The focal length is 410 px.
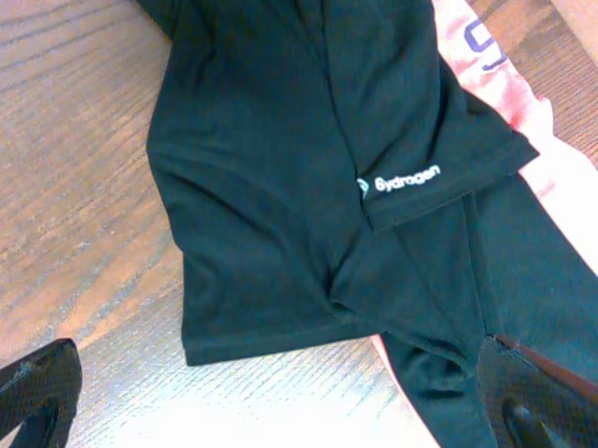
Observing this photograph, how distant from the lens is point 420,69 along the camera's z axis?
0.32 meters

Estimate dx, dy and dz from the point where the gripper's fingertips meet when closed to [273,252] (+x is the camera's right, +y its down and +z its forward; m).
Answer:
(-0.014, -0.014, 0.207)

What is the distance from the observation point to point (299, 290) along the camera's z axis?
302mm

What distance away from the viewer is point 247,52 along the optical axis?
30.7 cm

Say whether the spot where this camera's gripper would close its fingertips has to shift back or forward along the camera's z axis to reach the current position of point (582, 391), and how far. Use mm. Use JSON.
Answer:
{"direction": "back", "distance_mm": 28}

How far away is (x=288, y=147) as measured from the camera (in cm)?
30.6

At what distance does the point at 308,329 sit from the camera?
11.87 inches

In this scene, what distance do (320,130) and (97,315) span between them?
0.21 m

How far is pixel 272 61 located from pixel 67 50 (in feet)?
0.52

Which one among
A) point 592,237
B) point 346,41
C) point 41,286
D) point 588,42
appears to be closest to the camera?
point 41,286

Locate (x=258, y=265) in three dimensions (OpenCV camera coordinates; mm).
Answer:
(-30, 31, 300)

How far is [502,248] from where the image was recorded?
32.8 centimetres

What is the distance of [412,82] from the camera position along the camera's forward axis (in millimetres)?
317

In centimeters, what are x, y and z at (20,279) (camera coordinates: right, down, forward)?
(-20.2, 4.0, 28.0)

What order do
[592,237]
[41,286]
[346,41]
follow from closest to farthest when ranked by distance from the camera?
[41,286] → [346,41] → [592,237]

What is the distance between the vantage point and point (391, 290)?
0.996 ft

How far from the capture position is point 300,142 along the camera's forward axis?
0.31 meters

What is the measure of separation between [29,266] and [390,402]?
0.29 meters

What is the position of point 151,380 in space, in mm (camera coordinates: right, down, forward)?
(-108, 114, 288)

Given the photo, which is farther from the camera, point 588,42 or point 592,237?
point 588,42

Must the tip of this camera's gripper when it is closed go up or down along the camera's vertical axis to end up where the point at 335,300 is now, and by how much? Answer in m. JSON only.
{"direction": "down", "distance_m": 0.022}

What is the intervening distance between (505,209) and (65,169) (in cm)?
34.2

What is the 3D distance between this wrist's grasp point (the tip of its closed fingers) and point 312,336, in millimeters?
215

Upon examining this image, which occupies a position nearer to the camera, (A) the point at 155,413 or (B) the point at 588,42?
(A) the point at 155,413

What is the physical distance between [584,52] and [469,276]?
0.792 ft

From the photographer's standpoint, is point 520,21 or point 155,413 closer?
point 155,413

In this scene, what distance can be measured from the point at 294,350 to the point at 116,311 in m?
0.14
